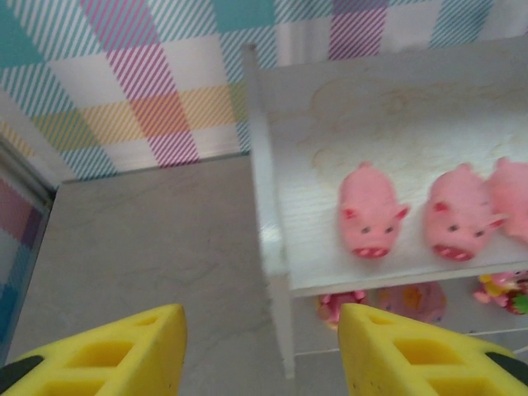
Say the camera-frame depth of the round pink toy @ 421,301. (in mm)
306 mm
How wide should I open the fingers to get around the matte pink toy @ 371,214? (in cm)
3.3 cm
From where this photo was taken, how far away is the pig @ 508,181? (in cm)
16.4 cm
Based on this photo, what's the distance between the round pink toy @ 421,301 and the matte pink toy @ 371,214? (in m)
0.200 m
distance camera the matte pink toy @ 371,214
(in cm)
15.7 cm
